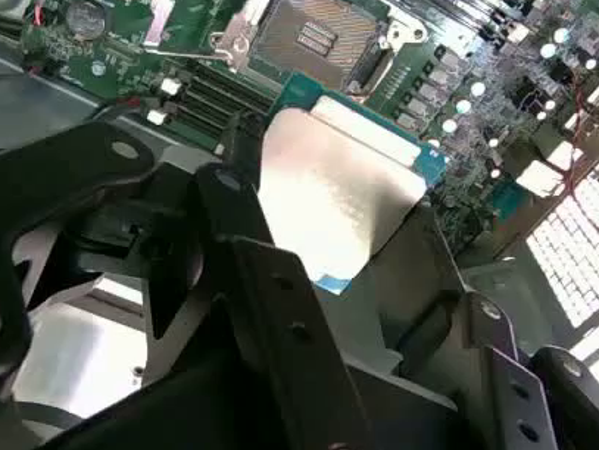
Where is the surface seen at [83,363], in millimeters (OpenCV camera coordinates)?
(-154, 99, 407)

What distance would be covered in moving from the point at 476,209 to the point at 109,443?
1.146ft

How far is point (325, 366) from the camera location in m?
0.076

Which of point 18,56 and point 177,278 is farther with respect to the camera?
point 18,56

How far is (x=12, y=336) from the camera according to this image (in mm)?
63

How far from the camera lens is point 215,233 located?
0.316 ft

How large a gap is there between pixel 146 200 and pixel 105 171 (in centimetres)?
1.1

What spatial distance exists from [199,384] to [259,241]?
32 mm

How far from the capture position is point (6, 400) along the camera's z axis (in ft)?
0.213

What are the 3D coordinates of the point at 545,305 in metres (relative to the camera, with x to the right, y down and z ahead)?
(0.131, 0.043, 0.313)

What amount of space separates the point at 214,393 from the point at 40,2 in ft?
0.942

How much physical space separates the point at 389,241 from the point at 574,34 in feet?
0.748

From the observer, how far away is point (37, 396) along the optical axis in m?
0.375

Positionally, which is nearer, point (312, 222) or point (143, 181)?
point (143, 181)

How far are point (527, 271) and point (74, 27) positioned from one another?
285 millimetres

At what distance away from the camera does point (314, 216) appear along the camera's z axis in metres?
0.157

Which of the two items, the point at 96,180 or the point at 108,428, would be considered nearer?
the point at 108,428

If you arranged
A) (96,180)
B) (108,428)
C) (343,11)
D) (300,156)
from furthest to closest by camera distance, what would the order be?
(343,11) → (300,156) → (96,180) → (108,428)

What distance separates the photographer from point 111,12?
12.15 inches

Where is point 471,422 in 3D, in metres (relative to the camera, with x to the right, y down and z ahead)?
(0.026, 0.030, 0.090)

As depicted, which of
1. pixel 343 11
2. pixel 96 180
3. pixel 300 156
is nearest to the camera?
pixel 96 180

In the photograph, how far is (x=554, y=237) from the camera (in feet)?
1.092

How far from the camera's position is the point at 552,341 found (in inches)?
11.60
